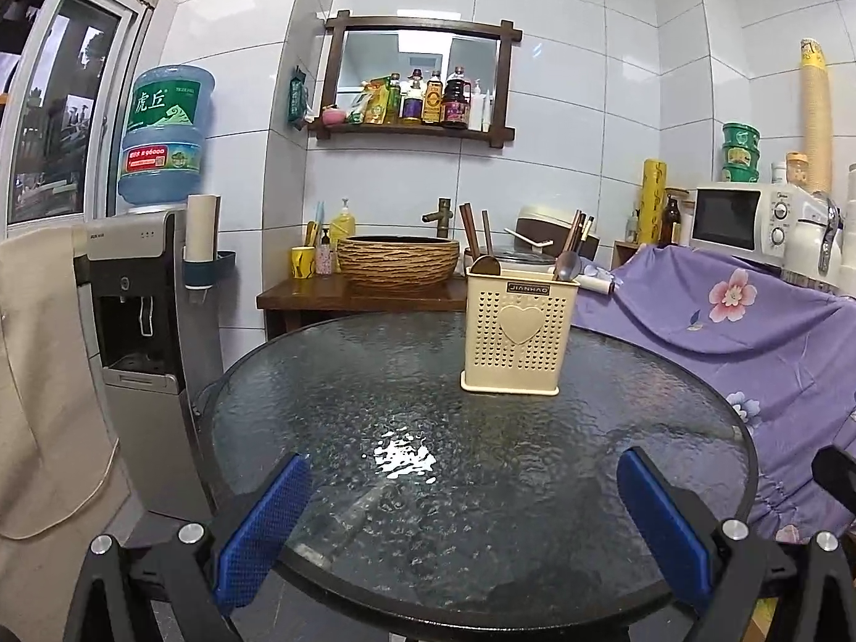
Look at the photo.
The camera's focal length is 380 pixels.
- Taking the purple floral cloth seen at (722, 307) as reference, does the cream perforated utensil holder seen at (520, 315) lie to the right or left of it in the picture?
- left
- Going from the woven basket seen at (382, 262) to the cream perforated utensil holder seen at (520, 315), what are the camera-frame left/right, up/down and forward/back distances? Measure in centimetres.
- 29.5 cm to the right / 18.7 cm down / 53.8 cm back
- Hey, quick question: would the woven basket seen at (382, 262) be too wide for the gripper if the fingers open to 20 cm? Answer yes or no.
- no
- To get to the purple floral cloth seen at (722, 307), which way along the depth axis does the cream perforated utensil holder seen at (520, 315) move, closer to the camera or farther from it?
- farther
